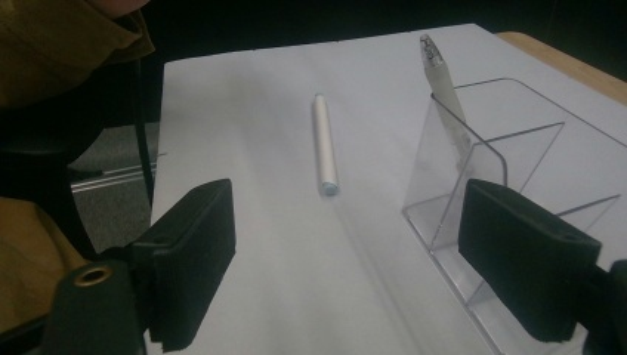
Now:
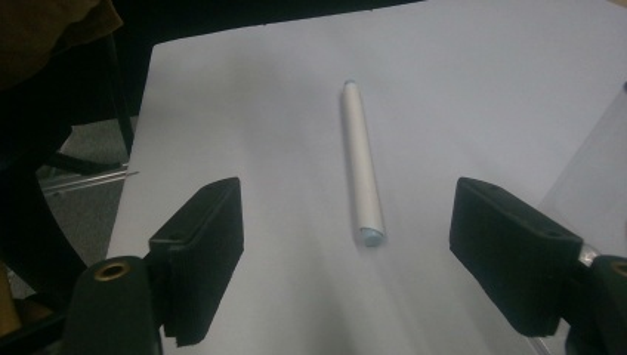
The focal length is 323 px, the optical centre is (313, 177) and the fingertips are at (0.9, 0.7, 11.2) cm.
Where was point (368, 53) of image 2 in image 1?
[333, 75]
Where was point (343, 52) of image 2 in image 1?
[315, 73]
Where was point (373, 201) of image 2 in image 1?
[331, 167]
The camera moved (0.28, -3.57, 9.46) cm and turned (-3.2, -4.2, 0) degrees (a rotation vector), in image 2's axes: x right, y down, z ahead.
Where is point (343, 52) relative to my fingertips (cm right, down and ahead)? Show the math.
In image 1: (315, 73)
Lens distortion: small
Without the rotation = (315, 73) rotated by (3.2, 4.2, 0) degrees = (339, 52)
Shift in x = 339 - 343 = -4 px, too small to triangulate
Estimated depth ~ 31.7 cm
Right of the camera = (x - centre x) * depth / focal length = (343 - 313) * 31.7 / 323 = 2.9 cm
Down from the camera = (y - centre y) * depth / focal length = (52 - 177) * 31.7 / 323 = -12.3 cm
From the fingertips = (right, down, depth) - fingertips = (2.9, -12.3, 31.7) - (0.9, 0.7, 11.2) = (2.0, -13.0, 20.5) cm
Would closing now pinch that exact spot? no
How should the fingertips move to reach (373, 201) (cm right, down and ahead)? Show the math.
In image 1: (331, 167)
Lens distortion: small
Without the rotation = (331, 167) rotated by (3.2, 4.2, 0) degrees = (355, 149)
Shift in y = 149 - 201 = -52 px
Pixels from centre = 149 - 177 = -28 px
Depth = (focal length * move down - pixels from centre * move ahead) / shift = (323 * (-3.57) - (-28) * 9.46) / (-52) = (-1153.11 - (-264.88)) / (-52) = -888.23 / (-52) = 17.1 cm
Right of the camera = (x - centre x) * depth / focal length = (373 - 313) * 17.1 / 323 = 3.2 cm
Down from the camera = (y - centre y) * depth / focal length = (201 - 177) * 17.1 / 323 = 1.3 cm
From the fingertips = (right, down, depth) - fingertips = (3.2, 1.3, 17.1) - (0.9, 0.7, 11.2) = (2.3, 0.6, 5.9) cm
Would closing now pinch that exact spot? no
